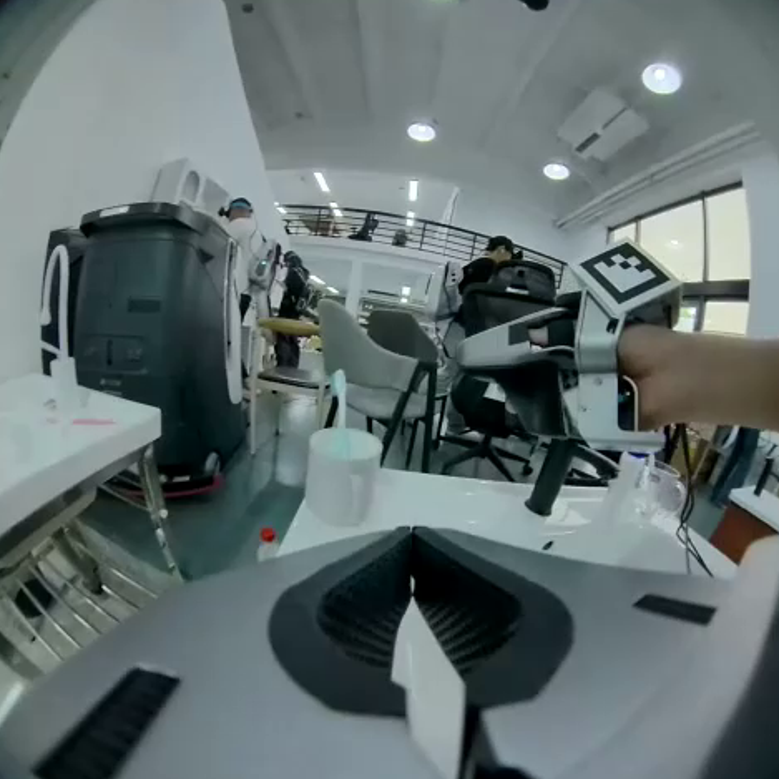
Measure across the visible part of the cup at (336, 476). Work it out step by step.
Real size ≈ 7.1 cm
Edge pixels: (308, 474), (374, 480)
Size in the image = √((374 − 308)² + (480 − 474)²) = 66 px
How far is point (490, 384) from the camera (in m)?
1.169
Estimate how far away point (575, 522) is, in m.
0.342
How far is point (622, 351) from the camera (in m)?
0.137
